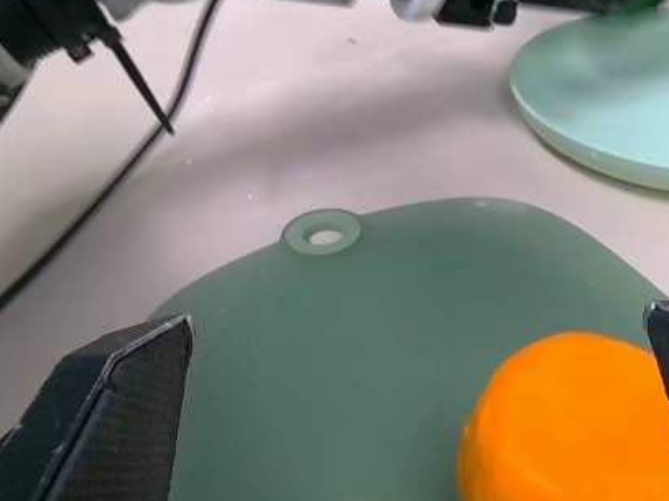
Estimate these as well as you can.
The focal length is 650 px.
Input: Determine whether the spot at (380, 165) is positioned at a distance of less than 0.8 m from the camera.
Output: yes
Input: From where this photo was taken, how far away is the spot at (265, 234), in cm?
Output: 31.6 cm
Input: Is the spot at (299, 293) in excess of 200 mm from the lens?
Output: yes
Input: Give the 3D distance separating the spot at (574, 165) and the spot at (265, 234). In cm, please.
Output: 16.2 cm
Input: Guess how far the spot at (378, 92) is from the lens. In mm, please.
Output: 417 mm
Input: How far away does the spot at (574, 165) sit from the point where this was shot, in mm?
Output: 335 mm
